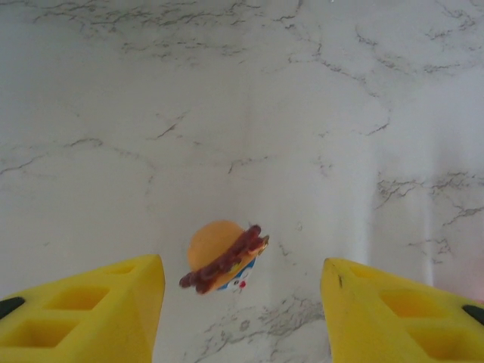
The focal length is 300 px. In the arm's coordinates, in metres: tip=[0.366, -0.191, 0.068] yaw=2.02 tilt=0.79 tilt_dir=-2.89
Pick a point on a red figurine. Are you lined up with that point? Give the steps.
Red figurine: pixel (223, 258)
Where the gripper would land if lowered vertically: (238, 270)
Gap right in the image ≈ -0.005 m
Gap up in the image ≈ 0.004 m
Image right, in the arm's axes = (cos(yaw), sin(yaw)) = (cos(2.02), sin(2.02)) = (-0.434, 0.901)
Image up, in the arm's axes = (-sin(yaw), cos(yaw)) = (-0.901, -0.434)
Move = gap right × image right + gap up × image up = -0.005 × (-0.434, 0.901) + 0.004 × (-0.901, -0.434) = (-0.001, -0.006) m
New position = tip + move = (0.366, -0.191) + (-0.001, -0.006) = (0.365, -0.197) m
Length of the move = √((-0.001)² + (-0.006)²) = 0.006 m
Lined up (within 0.02 m)? 0.006 < 0.02, so yes
